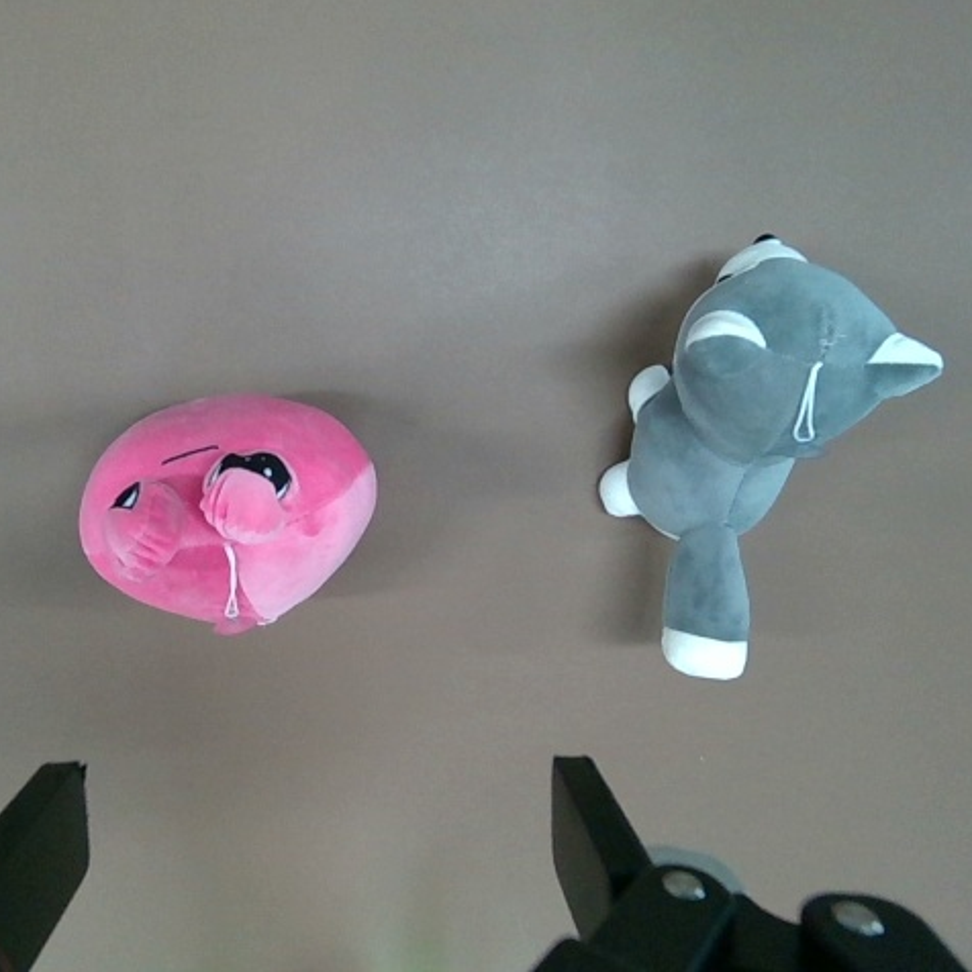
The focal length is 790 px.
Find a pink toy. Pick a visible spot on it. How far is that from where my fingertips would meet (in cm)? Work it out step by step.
Where the fingertips would meet: pixel (320, 772), depth ~ 16.4 cm
Pink toy: pixel (225, 507), depth ~ 39.9 cm
Ahead = object depth - fingertip depth = 39.9 - 16.4 = 23.5 cm
Right of the fingertips ~ -6.3 cm
Down from the fingertips ~ -4.9 cm
Distance = sqrt(ahead**2 + right**2 + down**2) = sqrt(23.5**2 + (-6.3)**2 + (-4.9)**2) = 24.8 cm
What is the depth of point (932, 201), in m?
0.55
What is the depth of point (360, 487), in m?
0.49
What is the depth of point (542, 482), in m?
0.59
